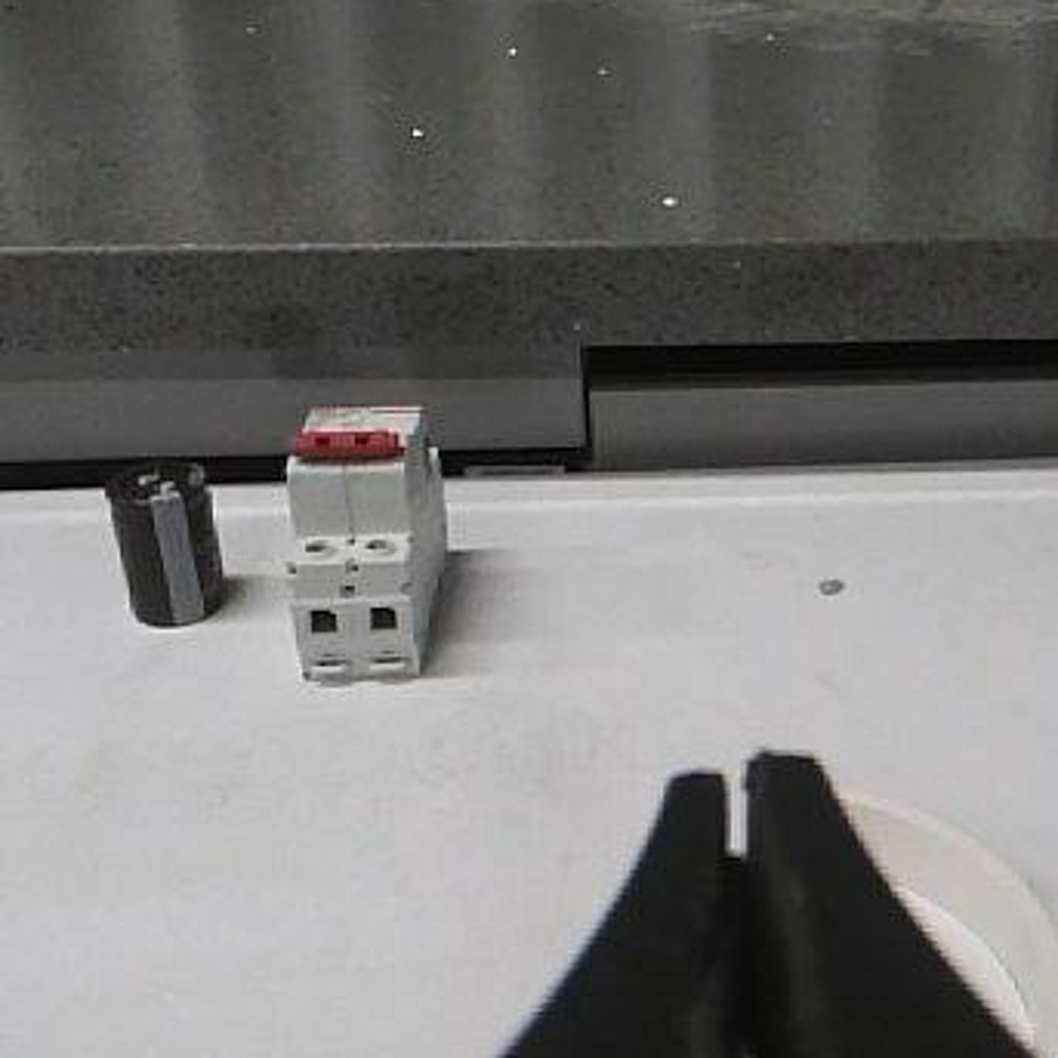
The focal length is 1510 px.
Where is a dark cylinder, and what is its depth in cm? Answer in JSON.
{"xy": [161, 501], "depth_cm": 47.4}
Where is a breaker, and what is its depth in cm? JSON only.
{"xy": [365, 495], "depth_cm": 45.1}
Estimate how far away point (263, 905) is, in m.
0.378
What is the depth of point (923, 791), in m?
0.415
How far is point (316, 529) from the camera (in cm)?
45.6
